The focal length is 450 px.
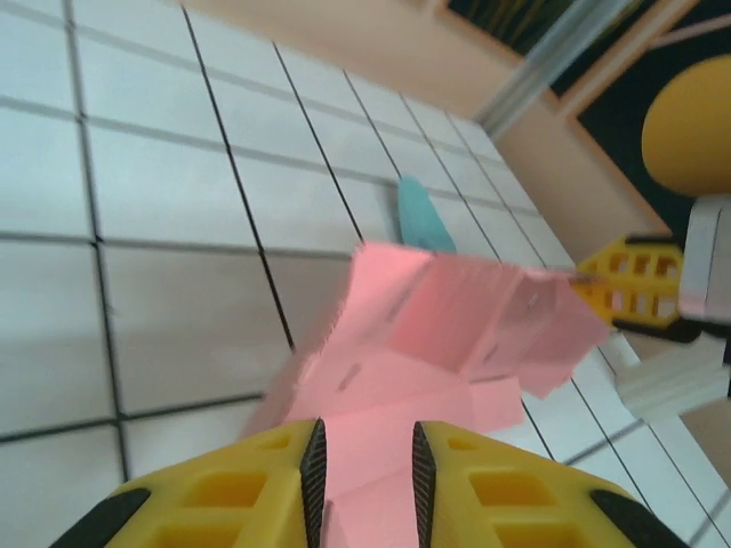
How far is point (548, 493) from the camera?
2.48 inches

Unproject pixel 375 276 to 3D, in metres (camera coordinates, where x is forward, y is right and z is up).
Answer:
(0.162, 0.004, 0.000)

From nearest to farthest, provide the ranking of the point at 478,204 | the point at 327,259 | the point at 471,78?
the point at 327,259 → the point at 478,204 → the point at 471,78

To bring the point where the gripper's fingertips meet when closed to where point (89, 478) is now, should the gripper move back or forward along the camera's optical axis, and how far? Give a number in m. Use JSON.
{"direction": "forward", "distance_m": 0.088}

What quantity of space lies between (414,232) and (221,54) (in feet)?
0.823

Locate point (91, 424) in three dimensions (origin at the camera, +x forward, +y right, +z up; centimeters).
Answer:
(19.3, -11.7, -6.4)

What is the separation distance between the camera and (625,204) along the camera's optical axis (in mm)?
648

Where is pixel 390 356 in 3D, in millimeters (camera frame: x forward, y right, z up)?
(220, 13, -39)

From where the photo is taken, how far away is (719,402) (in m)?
0.543

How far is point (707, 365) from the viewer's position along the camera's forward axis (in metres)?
0.425

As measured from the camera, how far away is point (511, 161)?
786mm

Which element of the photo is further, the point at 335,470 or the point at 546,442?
the point at 546,442

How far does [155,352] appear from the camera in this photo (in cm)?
22.7

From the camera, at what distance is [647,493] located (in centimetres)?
40.2

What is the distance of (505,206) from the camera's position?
61.6 cm

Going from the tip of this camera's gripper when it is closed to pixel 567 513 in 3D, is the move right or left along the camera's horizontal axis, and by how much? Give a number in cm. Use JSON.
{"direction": "right", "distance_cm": 2.5}

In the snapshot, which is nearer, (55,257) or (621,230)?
(55,257)

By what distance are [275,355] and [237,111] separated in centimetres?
23.3

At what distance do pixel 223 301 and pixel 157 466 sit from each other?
0.098 metres

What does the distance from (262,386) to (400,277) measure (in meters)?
0.120

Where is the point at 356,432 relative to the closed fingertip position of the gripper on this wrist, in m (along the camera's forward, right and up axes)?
(0.156, -0.005, -0.052)

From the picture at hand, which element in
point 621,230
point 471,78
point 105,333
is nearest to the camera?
point 105,333

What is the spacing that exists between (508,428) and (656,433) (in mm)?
247

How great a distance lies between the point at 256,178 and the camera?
0.351m

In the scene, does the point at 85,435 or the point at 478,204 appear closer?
the point at 85,435

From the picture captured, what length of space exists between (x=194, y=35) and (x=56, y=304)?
0.317 m

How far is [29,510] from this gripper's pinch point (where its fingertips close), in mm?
153
